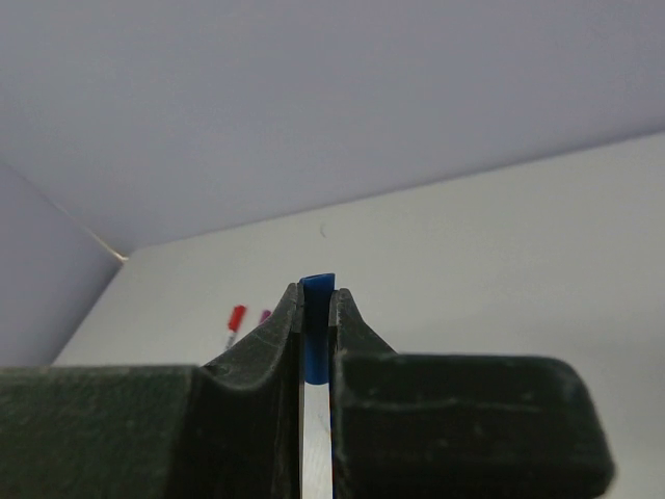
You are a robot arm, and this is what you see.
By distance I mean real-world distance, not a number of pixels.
d(pixel (175, 472), pixel (75, 233)): 95.0 centimetres
depth order pixel (175, 472) vs pixel (508, 151) - farther: Pixel (508, 151)
z offset pixel (75, 233) from pixel (105, 96): 23.1 centimetres
3D distance between pixel (353, 119) and pixel (508, 151): 21.7 centimetres
camera proximity pixel (353, 119) vs pixel (297, 34): Pixel (297, 34)
Euclidean distance pixel (440, 214) to pixel (105, 96): 51.6 centimetres
pixel (440, 214) depth value: 55.2 centimetres
